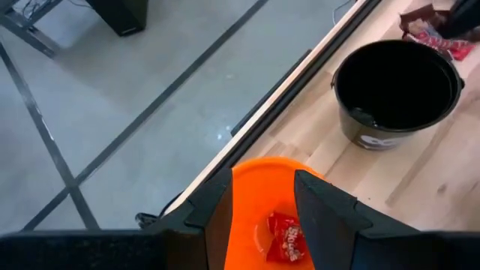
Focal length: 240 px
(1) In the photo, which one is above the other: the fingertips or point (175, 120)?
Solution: point (175, 120)
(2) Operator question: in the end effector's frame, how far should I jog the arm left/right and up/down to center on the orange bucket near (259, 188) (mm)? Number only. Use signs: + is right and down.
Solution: (14, 137)
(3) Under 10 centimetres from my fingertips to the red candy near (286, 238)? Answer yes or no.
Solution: no
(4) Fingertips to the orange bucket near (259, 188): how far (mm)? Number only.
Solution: 254
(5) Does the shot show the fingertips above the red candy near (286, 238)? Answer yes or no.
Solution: yes
